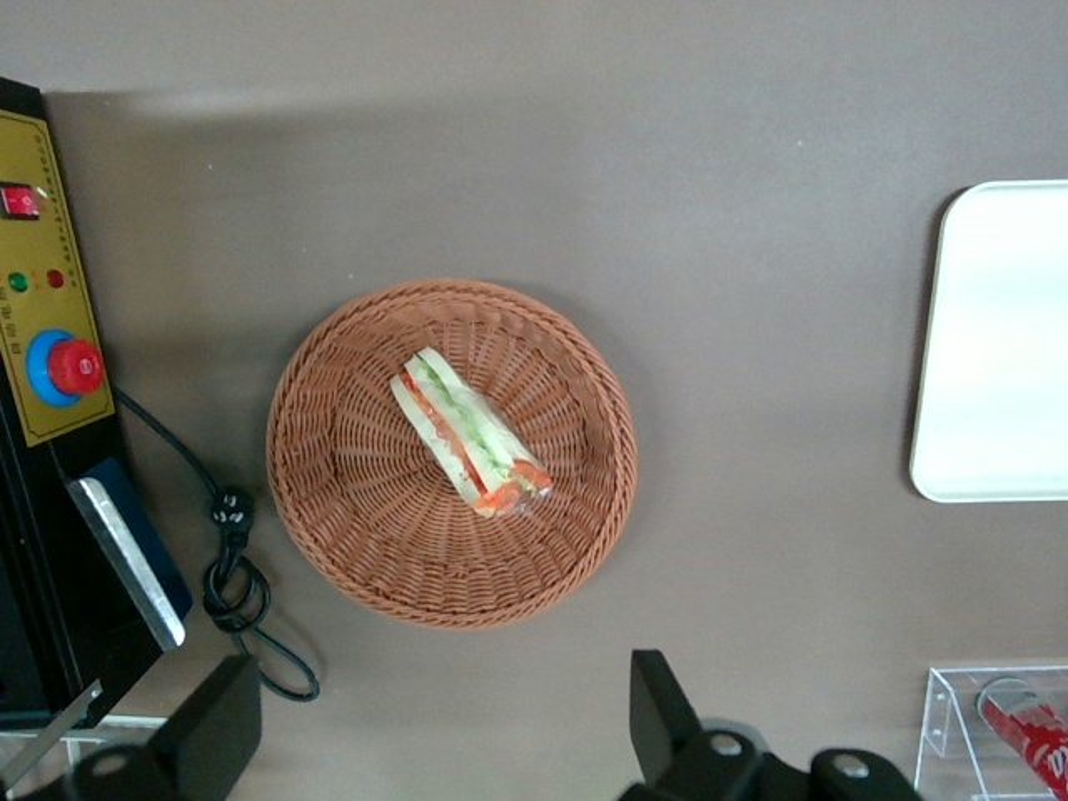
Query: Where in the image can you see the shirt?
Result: No shirt in view, so I can't say.
